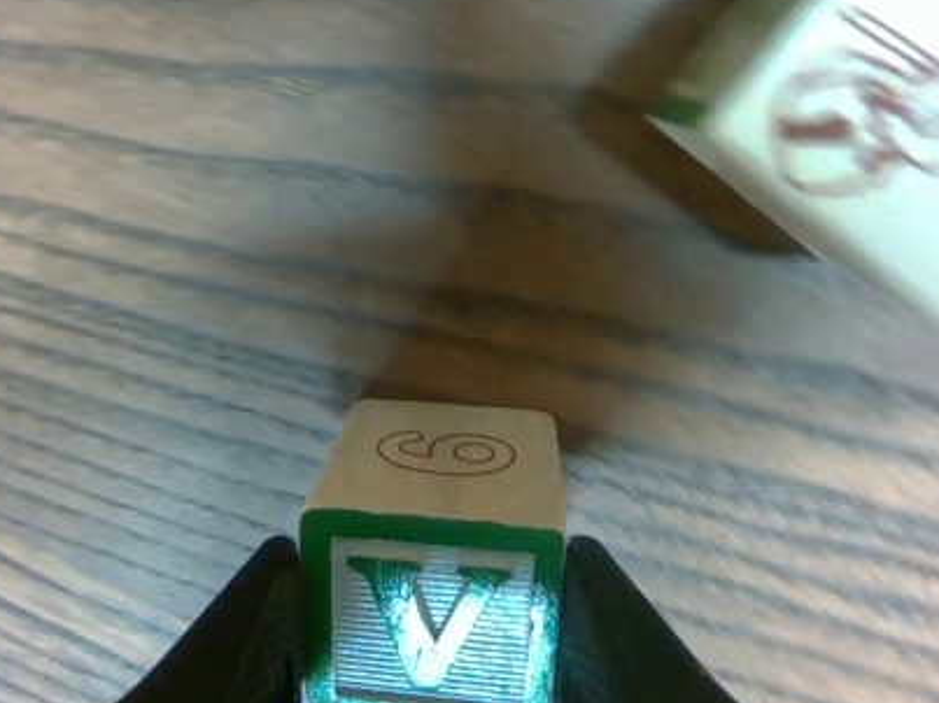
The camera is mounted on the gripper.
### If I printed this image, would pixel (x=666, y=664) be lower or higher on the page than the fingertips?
lower

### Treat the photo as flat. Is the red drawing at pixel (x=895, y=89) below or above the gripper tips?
above

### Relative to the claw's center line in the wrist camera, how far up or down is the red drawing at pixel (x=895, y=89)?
6.1 centimetres up

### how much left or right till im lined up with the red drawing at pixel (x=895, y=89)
4.2 centimetres to the right

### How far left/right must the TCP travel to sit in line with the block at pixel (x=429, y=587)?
0.2 centimetres to the right

